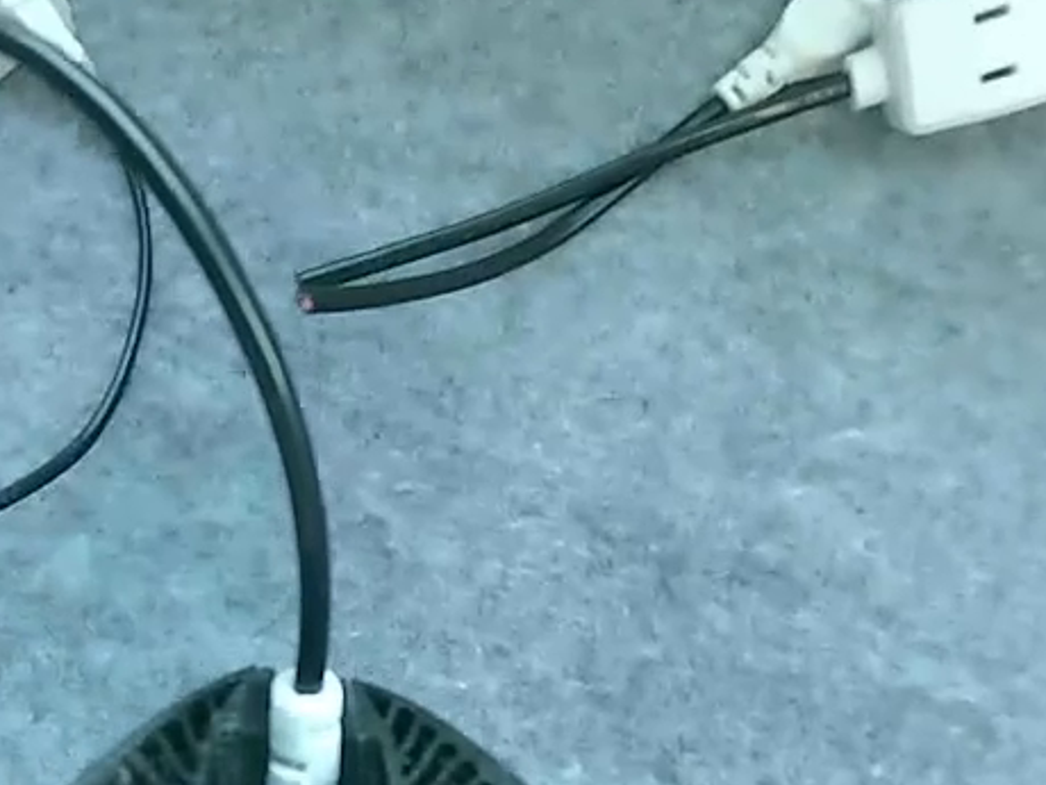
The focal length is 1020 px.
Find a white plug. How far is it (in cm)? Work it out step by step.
Location: (826, 21)
Edge pixels: (776, 24), (824, 69)
Size in pixels = √((824 − 776)² + (69 − 24)²) = 66 px
Real size ≈ 1.5 cm
Distance = focal length × real size ÷ size in pixels = 1020 × 1.5 ÷ 66 = 23.2 cm
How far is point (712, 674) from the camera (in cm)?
20.6
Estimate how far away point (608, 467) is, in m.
0.222
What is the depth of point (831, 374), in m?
0.219
